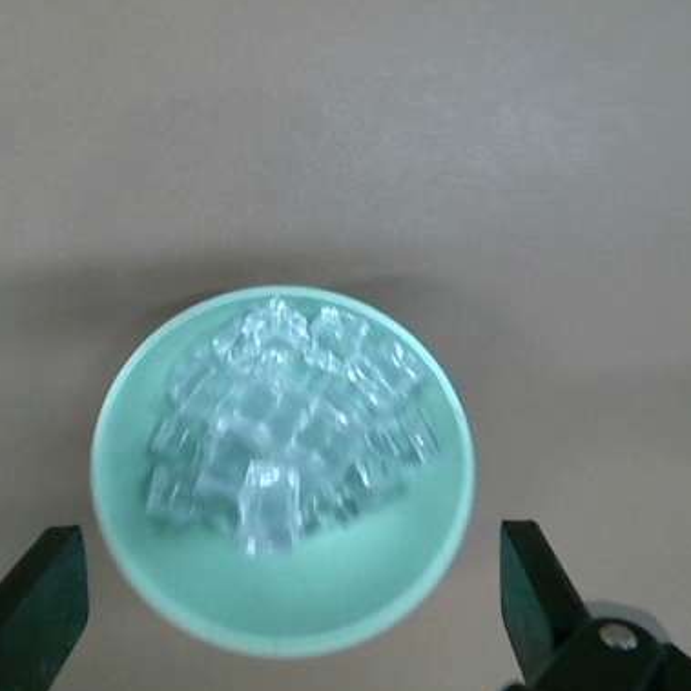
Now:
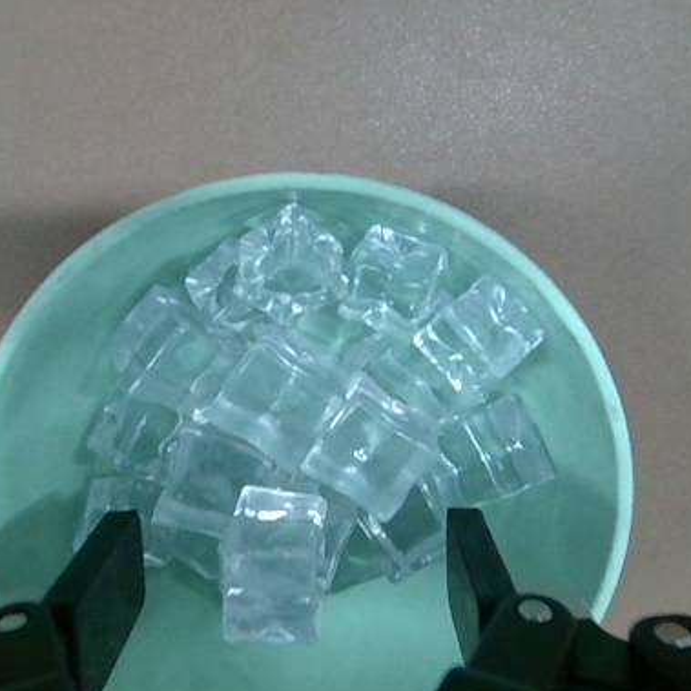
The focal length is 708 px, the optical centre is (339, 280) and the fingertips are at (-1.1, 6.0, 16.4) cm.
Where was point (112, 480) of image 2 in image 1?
[167, 468]
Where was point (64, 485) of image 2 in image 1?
[139, 471]
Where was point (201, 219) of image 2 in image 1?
[223, 309]
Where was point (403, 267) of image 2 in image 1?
[341, 335]
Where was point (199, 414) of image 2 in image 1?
[222, 424]
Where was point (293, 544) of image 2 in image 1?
[279, 498]
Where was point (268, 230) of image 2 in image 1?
[262, 312]
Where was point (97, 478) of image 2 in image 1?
[158, 467]
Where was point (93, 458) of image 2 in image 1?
[155, 455]
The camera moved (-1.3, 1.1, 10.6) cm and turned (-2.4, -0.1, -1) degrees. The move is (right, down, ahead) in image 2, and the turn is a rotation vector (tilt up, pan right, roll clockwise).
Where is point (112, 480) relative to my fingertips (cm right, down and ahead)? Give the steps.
Match in image 1: (167, 468)
Lens distortion: small
Without the rotation = (167, 468) rotated by (2.4, 0.1, 1) degrees = (167, 434)
Parallax in x = 167 - 112 = 55 px
Pixels from centre = 167 - 339 = -172 px
Depth = (focal length * move right - pixels from centre * move ahead) / parallax = (708 * (-1.3) - (-172) * 10.6) / 55 = (-920.4 - (-1823.2)) / 55 = 902.8 / 55 = 16.4 cm
Right of the camera = (x - centre x) * depth / focal length = (112 - 339) * 16.4 / 708 = -5.3 cm
Down from the camera = (y - centre y) * depth / focal length = (480 - 280) * 16.4 / 708 = 4.6 cm
Offset = (right, down, depth) - fingertips = (-5.3, 4.6, 16.4) - (-1.1, 6.0, 16.4) = (-4.2, -1.4, 0.0) cm
Between the fingers? maybe
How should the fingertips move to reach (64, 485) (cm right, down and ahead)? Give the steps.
Match in image 1: (139, 471)
Lens distortion: small
Without the rotation = (139, 471) rotated by (2.4, 0.1, 1) degrees = (139, 436)
Parallax in x = 139 - 64 = 75 px
Pixels from centre = 139 - 339 = -200 px
Depth = (focal length * move right - pixels from centre * move ahead) / parallax = (708 * (-1.3) - (-200) * 10.6) / 75 = (-920.4 - (-2120)) / 75 = 1199.6 / 75 = 16.0 cm
Right of the camera = (x - centre x) * depth / focal length = (64 - 339) * 16.0 / 708 = -6.2 cm
Down from the camera = (y - centre y) * depth / focal length = (485 - 280) * 16.0 / 708 = 4.6 cm
Offset = (right, down, depth) - fingertips = (-6.2, 4.6, 16.0) - (-1.1, 6.0, 16.4) = (-5.1, -1.4, -0.4) cm
Between the fingers? no
